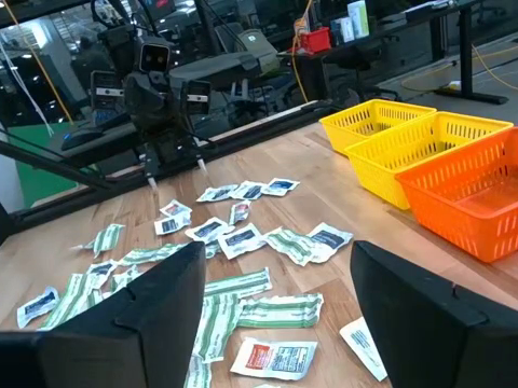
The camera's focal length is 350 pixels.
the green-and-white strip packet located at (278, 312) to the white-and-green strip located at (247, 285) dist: 5.5 centimeters.
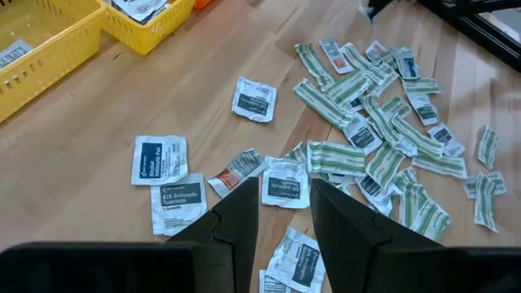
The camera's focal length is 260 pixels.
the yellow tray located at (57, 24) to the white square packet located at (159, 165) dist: 18.9 centimeters.
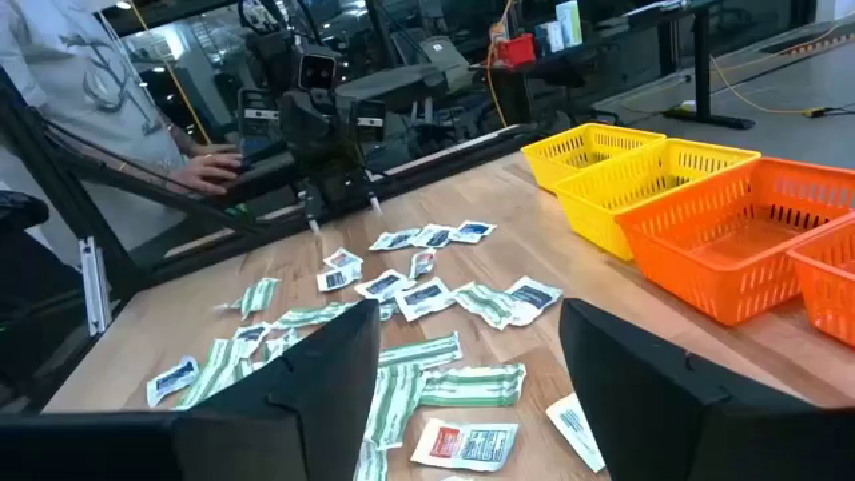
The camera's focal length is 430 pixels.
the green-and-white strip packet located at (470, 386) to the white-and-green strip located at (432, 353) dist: 5.5 centimeters.
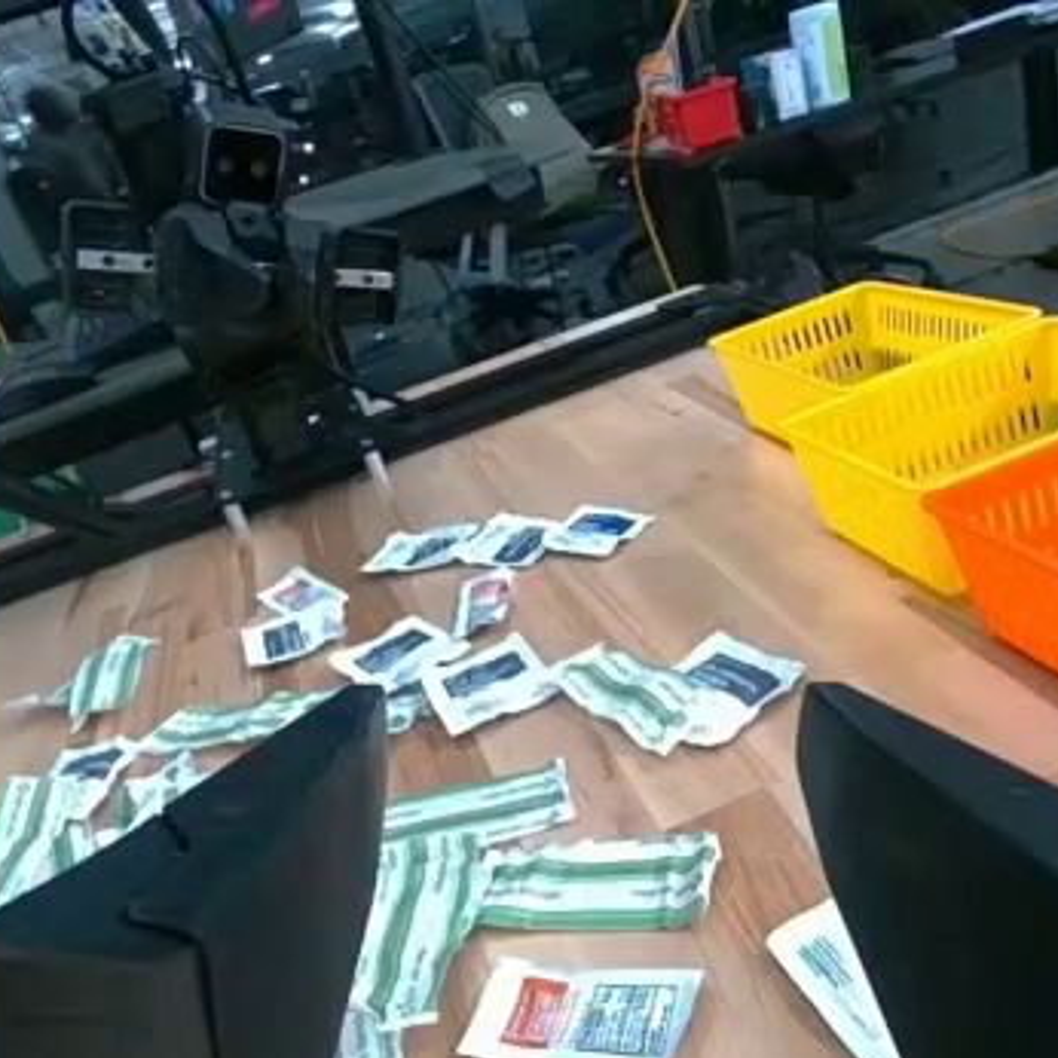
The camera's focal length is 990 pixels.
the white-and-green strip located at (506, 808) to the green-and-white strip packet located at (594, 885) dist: 5.5 centimeters.
